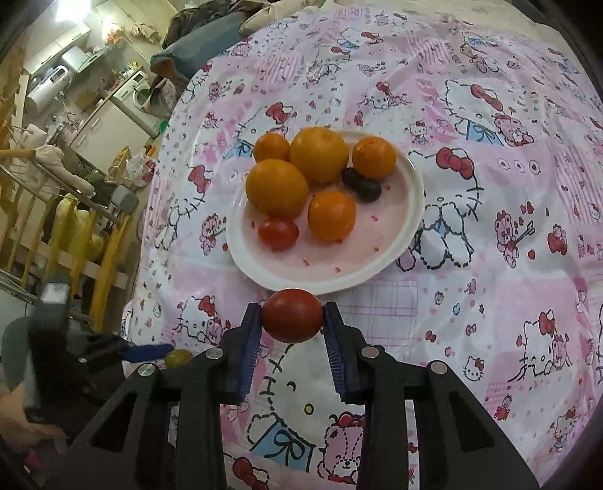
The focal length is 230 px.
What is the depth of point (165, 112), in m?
0.650
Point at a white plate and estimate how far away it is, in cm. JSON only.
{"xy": [400, 248], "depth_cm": 15.9}
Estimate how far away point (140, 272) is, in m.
0.293
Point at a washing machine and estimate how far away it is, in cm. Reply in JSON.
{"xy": [140, 89], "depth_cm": 167.1}
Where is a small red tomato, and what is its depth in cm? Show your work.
Pixel: (279, 234)
Edges: (257, 230), (298, 238)
Apparent size = sqrt((298 - 257)^2 + (238 - 230)^2) = 42 px
Physical size: about 4.0 cm
Depth = focal length * physical size / apparent size = 230 * 4.0 / 42 = 21.9 cm
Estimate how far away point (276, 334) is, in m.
0.111
